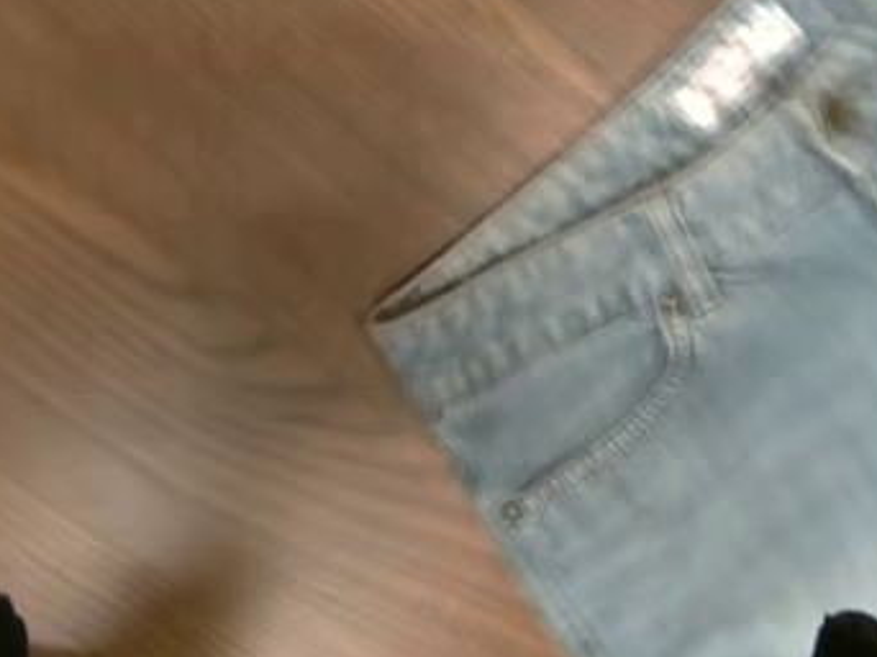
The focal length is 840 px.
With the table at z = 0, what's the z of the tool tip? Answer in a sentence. The fingertips are 246 mm off the table.
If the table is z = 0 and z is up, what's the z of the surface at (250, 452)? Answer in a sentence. The surface at (250, 452) is 0 mm above the table.
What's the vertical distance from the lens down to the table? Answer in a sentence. The lens's height over the table is 333 mm.
